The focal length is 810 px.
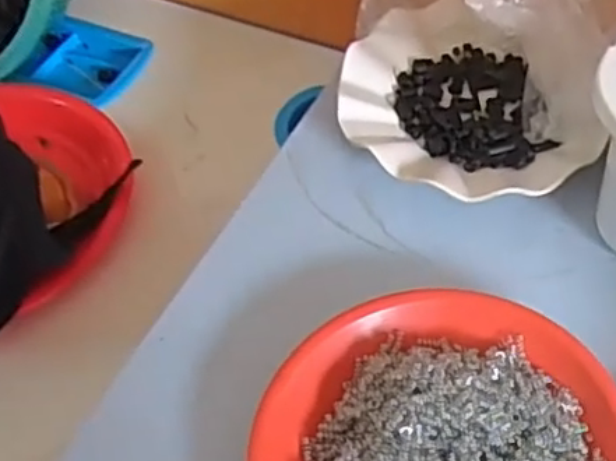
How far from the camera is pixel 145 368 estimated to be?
1.532 ft

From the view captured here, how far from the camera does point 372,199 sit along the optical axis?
0.534 meters

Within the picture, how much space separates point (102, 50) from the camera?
2.481 feet

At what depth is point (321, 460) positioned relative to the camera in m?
0.413

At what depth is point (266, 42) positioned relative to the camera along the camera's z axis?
723mm

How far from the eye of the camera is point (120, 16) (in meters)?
0.762

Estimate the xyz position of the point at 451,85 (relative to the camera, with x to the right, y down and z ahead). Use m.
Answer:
(0.103, -0.099, 0.581)

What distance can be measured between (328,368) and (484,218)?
151 millimetres

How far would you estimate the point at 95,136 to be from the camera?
663 millimetres

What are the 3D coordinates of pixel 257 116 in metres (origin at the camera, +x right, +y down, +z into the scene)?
(-0.036, -0.088, 0.686)

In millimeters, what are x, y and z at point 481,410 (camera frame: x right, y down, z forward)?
(89, 92, 402)

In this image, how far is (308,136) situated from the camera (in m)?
0.565

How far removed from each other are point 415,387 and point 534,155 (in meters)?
0.198

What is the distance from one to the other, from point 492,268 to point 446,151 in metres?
0.089

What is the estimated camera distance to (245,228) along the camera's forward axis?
52.5cm

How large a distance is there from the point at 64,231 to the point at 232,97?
0.587ft
